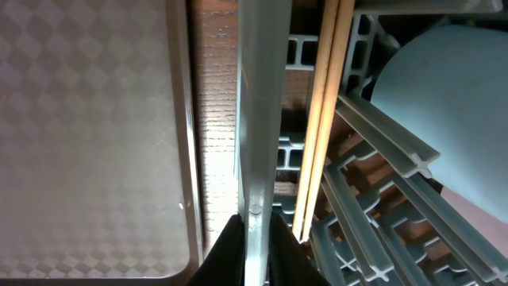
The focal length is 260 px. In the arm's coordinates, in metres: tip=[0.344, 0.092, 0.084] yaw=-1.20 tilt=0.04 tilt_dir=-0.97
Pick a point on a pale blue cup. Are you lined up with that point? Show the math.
Pale blue cup: at (452, 119)
Spot straight below the gripper: (251, 236)
Error right in the image ≈ 0.074 m
Error up in the image ≈ 0.040 m
Image right, in the arm's axes = (cos(yaw), sin(yaw)) = (cos(-1.20), sin(-1.20)) = (0.362, -0.932)
Image up, in the arm's axes = (-sin(yaw), cos(yaw)) = (0.932, 0.362)
Move = error right × image right + error up × image up = 0.074 × (0.362, -0.932) + 0.040 × (0.932, 0.362) = (0.064, -0.054) m
Target = tip + move = (0.344, 0.092) + (0.064, -0.054) = (0.408, 0.038) m
Distance to move = √(0.064² + (-0.054)²) = 0.084 m
Lined up (within 0.02 m)? 0.084 ≥ 0.02, so no
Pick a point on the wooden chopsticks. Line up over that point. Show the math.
Wooden chopsticks: at (321, 119)
Spot straight below the gripper: (251, 236)
Error right in the image ≈ 0.044 m
Error up in the image ≈ 0.022 m
Image right, in the arm's axes = (cos(yaw), sin(yaw)) = (cos(-1.20), sin(-1.20)) = (0.362, -0.932)
Image up, in the arm's axes = (-sin(yaw), cos(yaw)) = (0.932, 0.362)
Move = error right × image right + error up × image up = 0.044 × (0.362, -0.932) + 0.022 × (0.932, 0.362) = (0.036, -0.033) m
Target = tip + move = (0.344, 0.092) + (0.036, -0.033) = (0.380, 0.059) m
Distance to move = √(0.036² + (-0.033)²) = 0.049 m
Lined up before moving (within 0.02 m)? 0.049 ≥ 0.02, so no
